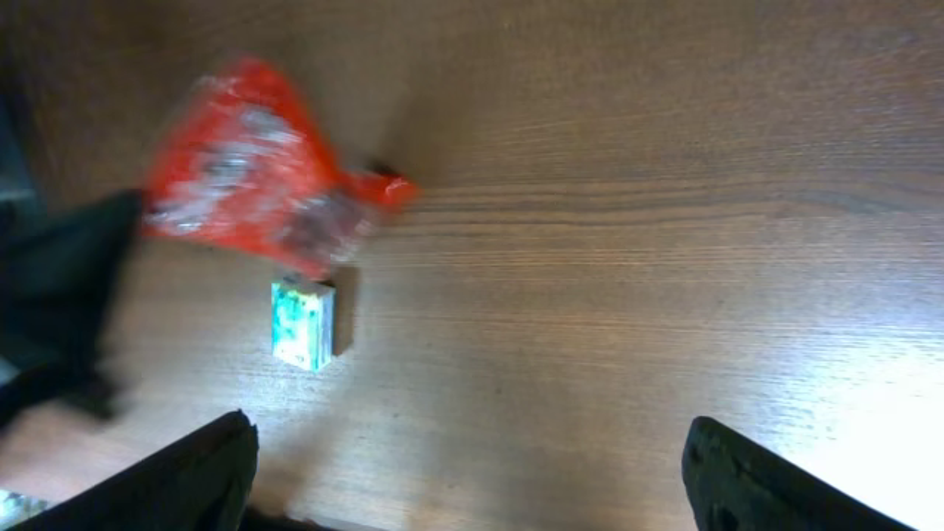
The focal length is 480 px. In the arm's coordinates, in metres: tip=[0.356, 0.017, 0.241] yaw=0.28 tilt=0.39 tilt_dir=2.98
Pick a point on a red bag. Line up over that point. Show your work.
Red bag: at (254, 193)
Spot straight below the gripper: (601, 225)
Gap right in the image ~ -0.182 m
Gap up in the image ~ 0.026 m
Image right, in the arm's axes = (cos(yaw), sin(yaw)) = (cos(0.28), sin(0.28)) = (0.961, 0.276)
Image up, in the arm's axes = (-sin(yaw), cos(yaw)) = (-0.276, 0.961)
Move = gap right * image right + gap up * image up = -0.182 * (0.961, 0.276) + 0.026 * (-0.276, 0.961) = (-0.182, -0.025) m
New position = tip + move = (0.356, 0.017) + (-0.182, -0.025) = (0.174, -0.008) m
Length of the move = sqrt((-0.182)**2 + (-0.025)**2) = 0.184 m
Lined up before moving (within 0.02 m)? 0.184 >= 0.02, so no
